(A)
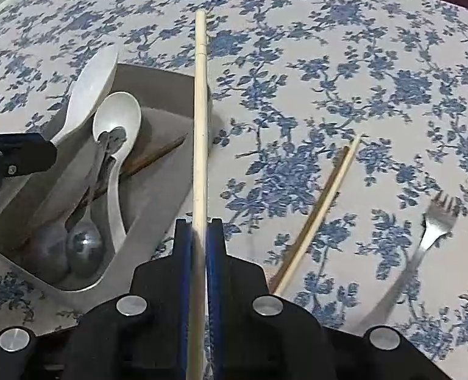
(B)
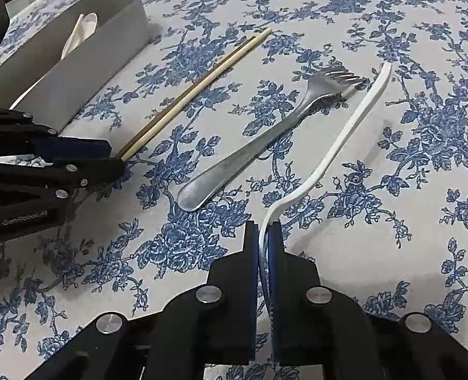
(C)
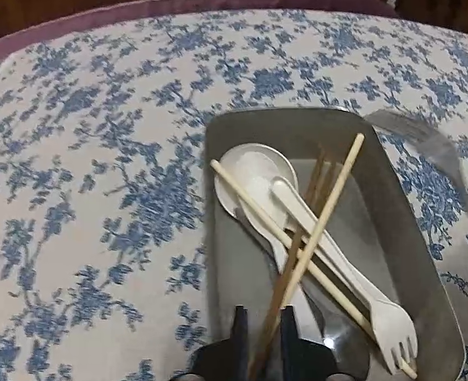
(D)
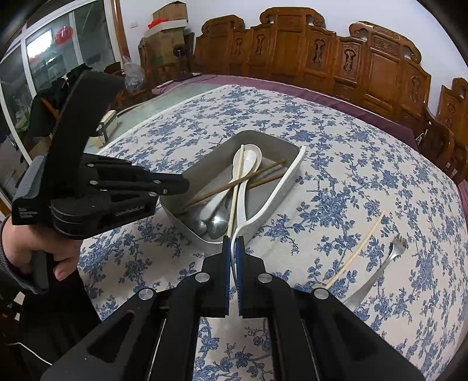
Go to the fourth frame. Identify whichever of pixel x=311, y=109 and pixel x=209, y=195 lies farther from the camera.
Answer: Pixel x=311, y=109
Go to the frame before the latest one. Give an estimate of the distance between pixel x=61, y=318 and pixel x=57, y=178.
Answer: 14.1 cm
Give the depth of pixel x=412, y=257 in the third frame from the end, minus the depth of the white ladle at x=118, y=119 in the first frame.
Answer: -17.0 cm
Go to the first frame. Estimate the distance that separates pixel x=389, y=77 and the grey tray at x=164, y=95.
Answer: 25.5 cm
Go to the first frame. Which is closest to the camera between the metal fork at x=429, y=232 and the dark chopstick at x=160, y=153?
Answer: The metal fork
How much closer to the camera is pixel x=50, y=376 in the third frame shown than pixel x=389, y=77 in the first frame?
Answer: 22.0 cm
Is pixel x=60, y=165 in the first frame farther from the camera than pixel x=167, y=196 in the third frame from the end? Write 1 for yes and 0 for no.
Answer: 1
